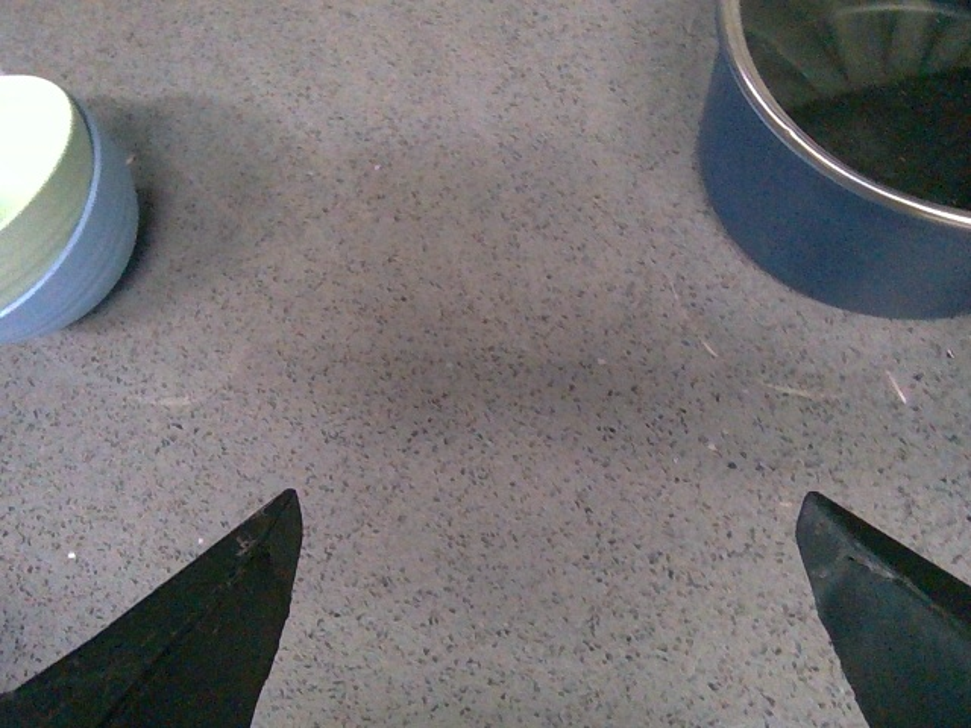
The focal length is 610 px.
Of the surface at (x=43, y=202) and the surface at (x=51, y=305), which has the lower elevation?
the surface at (x=51, y=305)
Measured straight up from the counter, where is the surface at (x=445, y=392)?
0.0 in
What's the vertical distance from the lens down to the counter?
10.0 in
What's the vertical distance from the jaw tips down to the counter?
6.0 in
